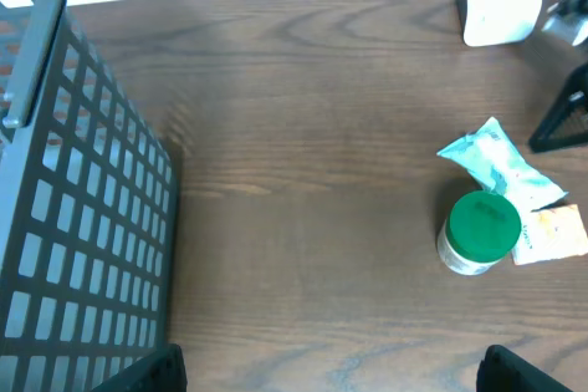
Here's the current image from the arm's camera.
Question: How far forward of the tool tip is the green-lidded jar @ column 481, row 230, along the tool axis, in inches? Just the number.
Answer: 10.1

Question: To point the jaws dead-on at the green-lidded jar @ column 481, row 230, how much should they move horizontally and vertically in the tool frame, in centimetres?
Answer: 14.0 to the right, 9.5 down

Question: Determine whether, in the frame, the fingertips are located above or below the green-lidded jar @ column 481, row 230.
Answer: below

